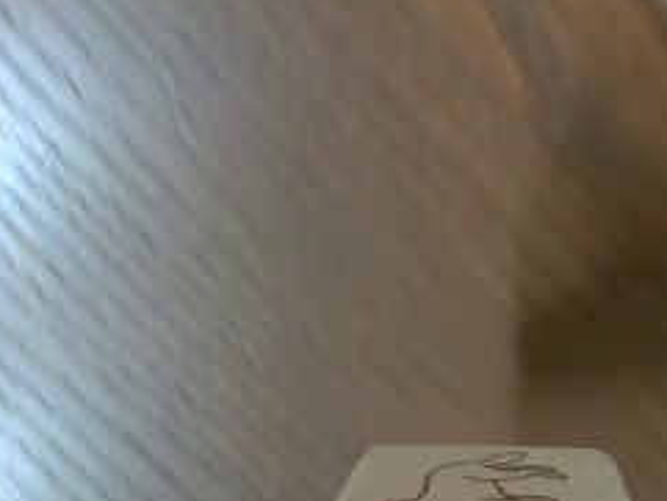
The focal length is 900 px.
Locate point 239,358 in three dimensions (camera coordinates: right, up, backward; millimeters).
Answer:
(-14, -17, -143)

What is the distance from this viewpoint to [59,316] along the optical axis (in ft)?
0.472

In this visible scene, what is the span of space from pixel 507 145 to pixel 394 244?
0.90 inches

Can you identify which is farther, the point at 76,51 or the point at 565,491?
the point at 76,51

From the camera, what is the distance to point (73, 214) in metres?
0.140

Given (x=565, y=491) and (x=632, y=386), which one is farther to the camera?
(x=632, y=386)

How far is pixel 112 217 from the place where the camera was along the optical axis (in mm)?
140

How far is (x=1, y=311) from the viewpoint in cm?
14.4

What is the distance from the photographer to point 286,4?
0.131 metres

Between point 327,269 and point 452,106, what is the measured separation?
31 mm

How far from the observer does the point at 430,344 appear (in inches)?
5.53

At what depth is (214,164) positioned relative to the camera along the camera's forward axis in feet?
0.448

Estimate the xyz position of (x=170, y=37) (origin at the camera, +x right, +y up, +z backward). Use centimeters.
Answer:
(-2.2, 3.0, -13.3)

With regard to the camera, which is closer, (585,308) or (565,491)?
(565,491)

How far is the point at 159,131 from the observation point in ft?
0.447

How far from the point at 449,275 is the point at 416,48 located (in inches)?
1.35

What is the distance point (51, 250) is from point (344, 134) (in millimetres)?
47

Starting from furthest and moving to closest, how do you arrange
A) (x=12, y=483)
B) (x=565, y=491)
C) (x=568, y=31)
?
(x=12, y=483) > (x=568, y=31) > (x=565, y=491)

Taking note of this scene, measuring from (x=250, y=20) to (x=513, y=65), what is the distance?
3.8 centimetres

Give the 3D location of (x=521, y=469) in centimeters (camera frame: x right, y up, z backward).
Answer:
(2.1, -2.4, -9.7)

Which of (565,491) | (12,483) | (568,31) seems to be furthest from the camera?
(12,483)

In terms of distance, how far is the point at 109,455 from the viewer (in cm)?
14.9
